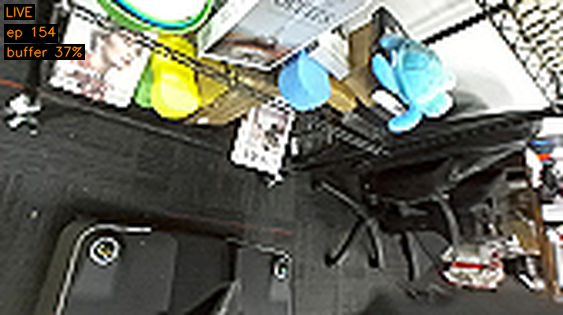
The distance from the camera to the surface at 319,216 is 780 mm.
